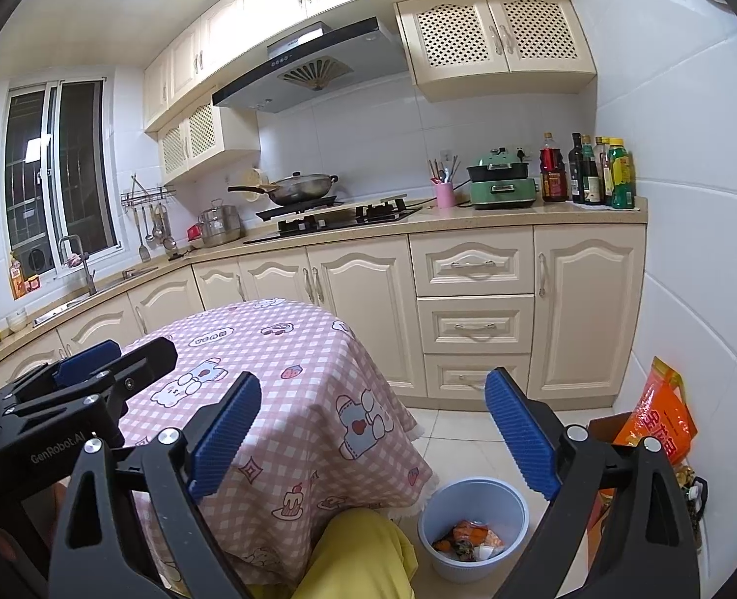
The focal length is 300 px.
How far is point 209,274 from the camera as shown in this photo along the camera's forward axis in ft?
4.665

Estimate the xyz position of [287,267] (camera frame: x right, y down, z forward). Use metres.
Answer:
(-0.330, -0.129, 1.201)

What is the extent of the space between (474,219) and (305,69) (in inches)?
40.87

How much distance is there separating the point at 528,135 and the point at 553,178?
12.47 inches

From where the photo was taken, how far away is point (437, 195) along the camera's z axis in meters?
1.266

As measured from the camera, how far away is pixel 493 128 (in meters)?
1.166

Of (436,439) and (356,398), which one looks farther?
(436,439)

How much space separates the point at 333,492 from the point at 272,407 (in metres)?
0.188

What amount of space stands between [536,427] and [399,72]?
64.61 inches

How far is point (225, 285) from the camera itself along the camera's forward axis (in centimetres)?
139.8

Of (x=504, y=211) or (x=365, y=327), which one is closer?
(x=504, y=211)

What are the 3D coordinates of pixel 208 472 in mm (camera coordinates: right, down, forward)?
(-47, 51, 69)

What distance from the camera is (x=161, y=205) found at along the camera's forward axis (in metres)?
1.733

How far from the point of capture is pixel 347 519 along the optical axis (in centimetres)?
37.8

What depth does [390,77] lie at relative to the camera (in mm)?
1244

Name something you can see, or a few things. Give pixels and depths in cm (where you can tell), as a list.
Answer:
- cardboard box (605, 428): 68.1 cm
- light blue trash bin (472, 524): 62.5 cm
- orange bag (658, 413)
- yellow-clad knee (362, 571)

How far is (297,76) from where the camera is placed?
1132 millimetres

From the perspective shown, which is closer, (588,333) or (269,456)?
(269,456)
